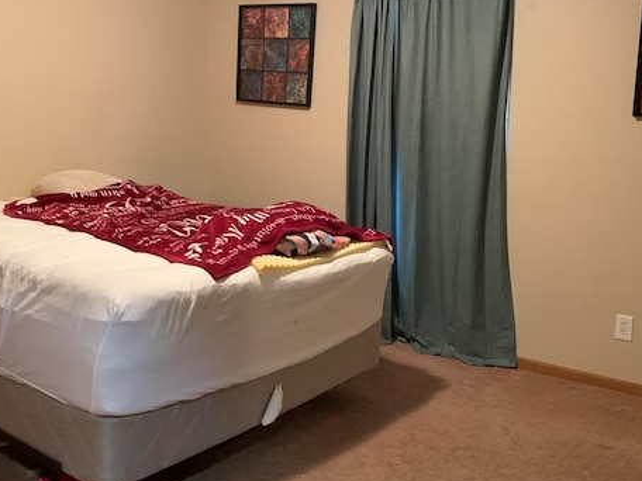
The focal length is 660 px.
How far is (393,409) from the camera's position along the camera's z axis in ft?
9.24

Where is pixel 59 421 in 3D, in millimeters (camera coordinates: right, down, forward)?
(-745, 516, 1925)

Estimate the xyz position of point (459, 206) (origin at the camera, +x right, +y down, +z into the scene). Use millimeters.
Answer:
(717, -179, 3389)

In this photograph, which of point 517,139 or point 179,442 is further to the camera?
point 517,139

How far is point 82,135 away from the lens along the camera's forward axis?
12.3 ft

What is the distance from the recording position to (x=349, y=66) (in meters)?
3.70

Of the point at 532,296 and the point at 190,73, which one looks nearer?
the point at 532,296

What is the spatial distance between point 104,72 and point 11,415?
7.53 ft

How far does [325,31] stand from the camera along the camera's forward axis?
3.80 metres

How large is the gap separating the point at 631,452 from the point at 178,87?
3.26m

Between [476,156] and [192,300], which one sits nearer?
[192,300]

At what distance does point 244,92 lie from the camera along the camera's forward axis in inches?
166

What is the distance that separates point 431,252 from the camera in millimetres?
3508

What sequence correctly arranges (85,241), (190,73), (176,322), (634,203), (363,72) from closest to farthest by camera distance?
(176,322), (85,241), (634,203), (363,72), (190,73)

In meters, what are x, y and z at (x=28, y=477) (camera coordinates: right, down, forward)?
(-0.95, 0.77, 2.20)

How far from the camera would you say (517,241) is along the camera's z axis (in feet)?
10.8

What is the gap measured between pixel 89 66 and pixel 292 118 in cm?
119

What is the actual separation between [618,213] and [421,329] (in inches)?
46.3

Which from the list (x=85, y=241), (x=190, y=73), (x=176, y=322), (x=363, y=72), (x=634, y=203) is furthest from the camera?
(x=190, y=73)

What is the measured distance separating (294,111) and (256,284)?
2.12m

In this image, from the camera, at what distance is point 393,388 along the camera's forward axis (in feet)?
9.96

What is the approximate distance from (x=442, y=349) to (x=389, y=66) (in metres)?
1.53

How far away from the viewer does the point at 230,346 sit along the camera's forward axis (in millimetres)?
2051
